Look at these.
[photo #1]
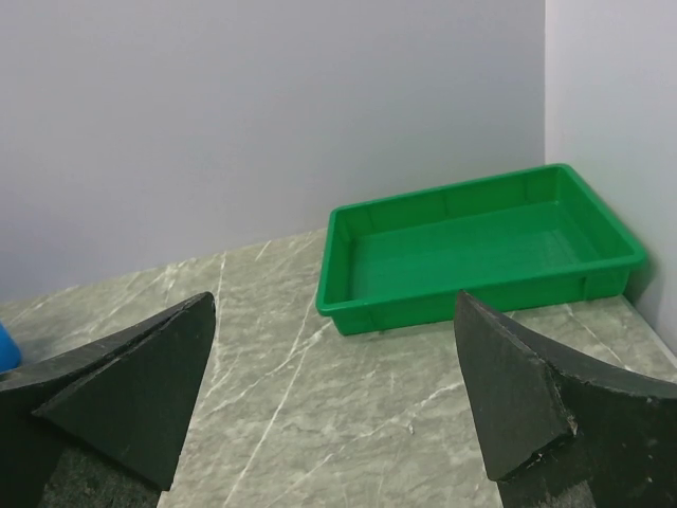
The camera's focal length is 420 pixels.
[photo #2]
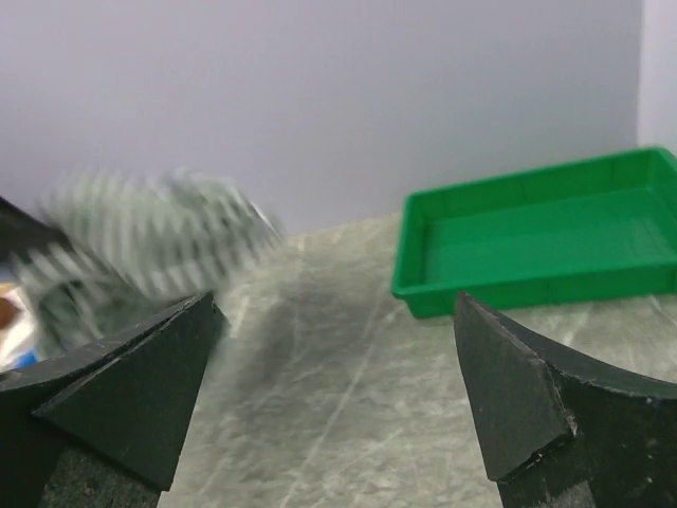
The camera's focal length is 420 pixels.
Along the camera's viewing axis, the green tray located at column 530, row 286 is 48.3 cm out.
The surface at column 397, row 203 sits 78.6 cm from the camera.
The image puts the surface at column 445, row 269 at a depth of 61.8 cm.
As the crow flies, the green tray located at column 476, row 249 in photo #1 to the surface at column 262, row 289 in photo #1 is 33.7 cm.
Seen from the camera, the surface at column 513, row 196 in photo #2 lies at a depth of 66.1 cm.
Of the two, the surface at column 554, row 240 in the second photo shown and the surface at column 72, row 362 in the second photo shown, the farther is the surface at column 554, row 240 in the second photo shown.
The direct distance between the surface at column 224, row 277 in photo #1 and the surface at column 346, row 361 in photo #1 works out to 32.1 cm.
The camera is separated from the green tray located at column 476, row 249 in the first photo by 61.0 cm.
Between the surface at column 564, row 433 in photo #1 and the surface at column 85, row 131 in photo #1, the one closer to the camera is the surface at column 564, row 433 in photo #1.
